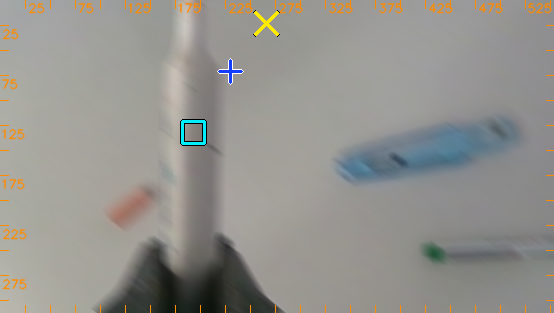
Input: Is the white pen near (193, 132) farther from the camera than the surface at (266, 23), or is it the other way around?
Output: It's the surface at (266, 23).
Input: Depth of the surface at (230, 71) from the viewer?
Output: Estimated at 42.2 centimeters.
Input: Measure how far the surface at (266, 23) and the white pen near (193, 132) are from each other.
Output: 33.5 centimeters or so.
